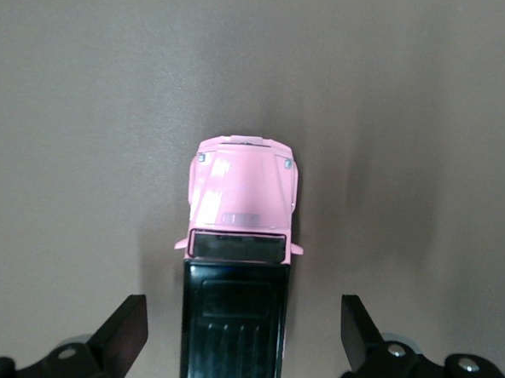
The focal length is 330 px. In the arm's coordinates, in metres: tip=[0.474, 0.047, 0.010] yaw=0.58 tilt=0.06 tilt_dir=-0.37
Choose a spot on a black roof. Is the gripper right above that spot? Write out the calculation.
Black roof: pixel (235, 318)
Where the gripper would land: (244, 302)
Offset right in the picture ~ -0.002 m
Offset up in the picture ~ 0.006 m (measured in the arm's xy plane; from this camera angle, the point appears below the landing spot)
Picture right, in the arm's axes = (cos(yaw), sin(yaw)) = (cos(0.58), sin(0.58)) = (0.836, 0.548)
Picture up, in the arm's axes = (-sin(yaw), cos(yaw)) = (-0.548, 0.836)
Move = offset right * picture right + offset up * picture up = -0.002 * (0.836, 0.548) + 0.006 * (-0.548, 0.836) = (-0.005, 0.004) m
Target = tip + move = (0.474, 0.047) + (-0.005, 0.004) = (0.469, 0.051) m
Distance to move = sqrt((-0.005)**2 + 0.004**2) = 0.006 m
Lined up (within 0.02 m)? 0.006 < 0.02, so yes
